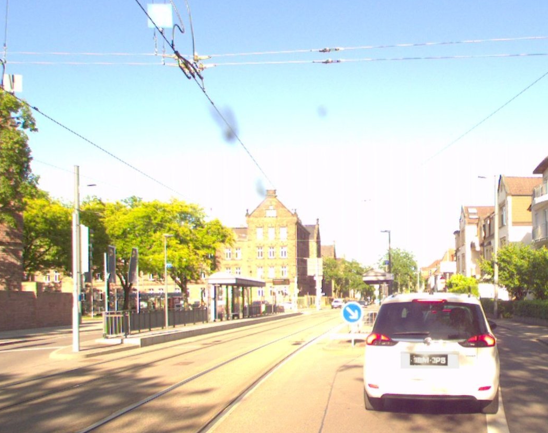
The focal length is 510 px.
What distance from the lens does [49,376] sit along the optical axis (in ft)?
40.1

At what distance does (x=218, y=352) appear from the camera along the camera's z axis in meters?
16.0

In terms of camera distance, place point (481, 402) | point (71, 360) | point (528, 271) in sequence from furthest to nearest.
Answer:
point (528, 271), point (71, 360), point (481, 402)

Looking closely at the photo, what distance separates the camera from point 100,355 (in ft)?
53.7

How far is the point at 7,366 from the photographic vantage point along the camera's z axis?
559 inches

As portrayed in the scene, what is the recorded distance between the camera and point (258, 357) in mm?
13932

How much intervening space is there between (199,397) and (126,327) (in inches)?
451

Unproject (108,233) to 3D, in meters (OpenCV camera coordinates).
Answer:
(-15.87, 2.10, 57.84)

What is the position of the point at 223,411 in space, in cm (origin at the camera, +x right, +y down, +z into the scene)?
(-68, 274, 729)

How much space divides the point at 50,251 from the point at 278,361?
68.3 m

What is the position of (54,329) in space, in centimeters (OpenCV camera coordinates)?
(-1201, 662, 3229)

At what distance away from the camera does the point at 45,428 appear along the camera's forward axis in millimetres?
6907

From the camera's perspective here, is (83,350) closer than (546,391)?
No

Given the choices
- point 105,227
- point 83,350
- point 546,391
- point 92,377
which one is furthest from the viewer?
point 105,227

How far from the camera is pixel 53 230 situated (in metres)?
63.0

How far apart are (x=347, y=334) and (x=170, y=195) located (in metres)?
47.7

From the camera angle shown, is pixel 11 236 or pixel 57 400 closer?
pixel 57 400

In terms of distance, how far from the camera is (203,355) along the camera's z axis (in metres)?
15.1

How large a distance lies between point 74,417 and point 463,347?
5.34 meters

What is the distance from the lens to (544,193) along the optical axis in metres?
37.0

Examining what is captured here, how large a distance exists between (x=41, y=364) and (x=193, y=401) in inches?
307

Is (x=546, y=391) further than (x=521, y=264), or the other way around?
(x=521, y=264)

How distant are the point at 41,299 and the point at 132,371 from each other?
2440cm
